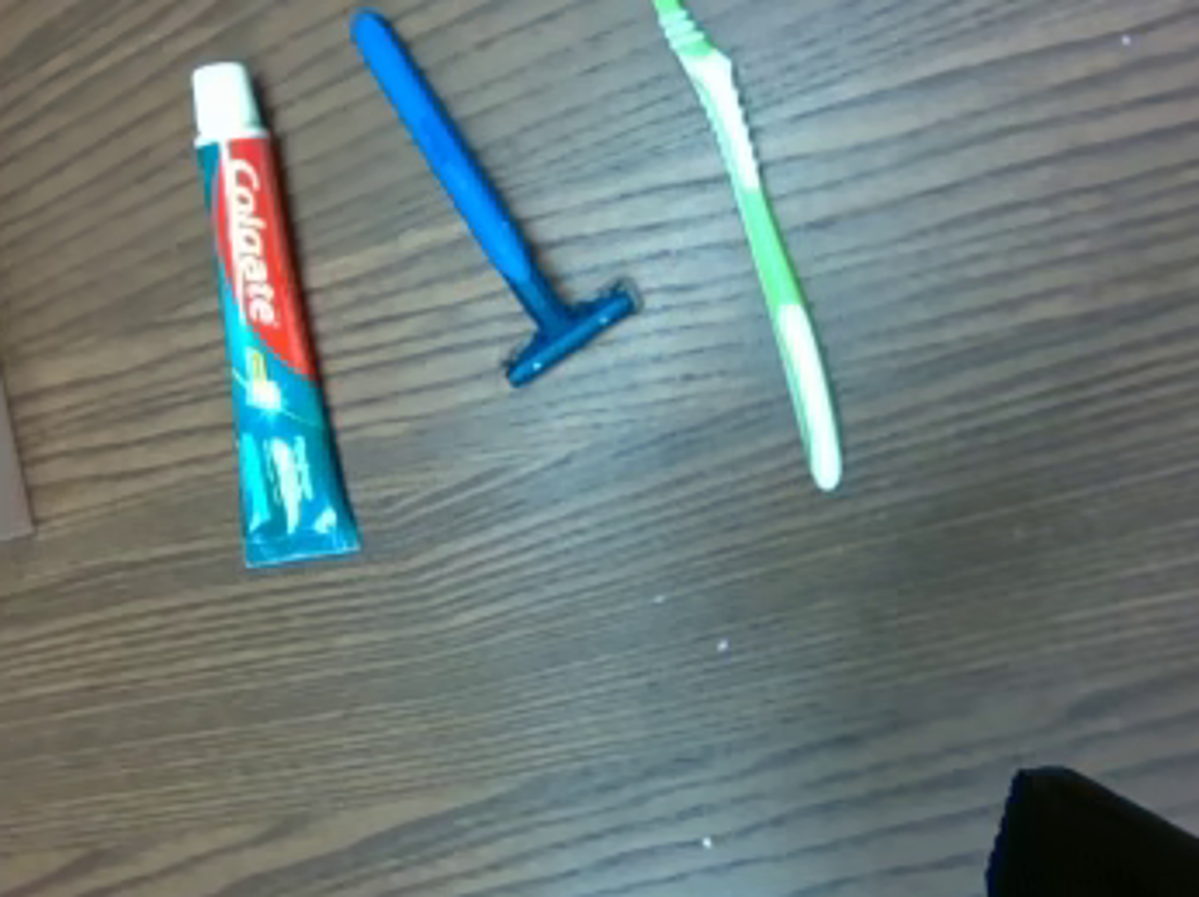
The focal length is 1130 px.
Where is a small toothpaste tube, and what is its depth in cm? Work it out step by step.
Position in the image: (296, 514)
Endpoints: (222, 63), (304, 558)
Size in the image = √((304 − 222)² + (558 − 63)²) = 502 px
Actual size ≈ 14.6 cm
Depth = focal length × actual size ÷ size in the image = 1130 × 14.6 ÷ 502 = 32.9 cm
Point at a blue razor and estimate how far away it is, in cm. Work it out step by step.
Position in the image: (573, 327)
Endpoints: (359, 11), (578, 348)
Size in the image = √((578 − 359)² + (348 − 11)²) = 402 px
Actual size ≈ 11.4 cm
Depth = focal length × actual size ÷ size in the image = 1130 × 11.4 ÷ 402 = 32.0 cm
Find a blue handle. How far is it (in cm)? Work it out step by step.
Position in the image: (389, 64)
Endpoints: (358, 12), (535, 293)
Size in the image = √((535 − 358)² + (293 − 12)²) = 332 px
Actual size ≈ 9.6 cm
Depth = focal length × actual size ÷ size in the image = 1130 × 9.6 ÷ 332 = 32.7 cm
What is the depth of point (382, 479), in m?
0.338
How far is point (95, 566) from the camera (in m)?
0.370
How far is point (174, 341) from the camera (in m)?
0.355
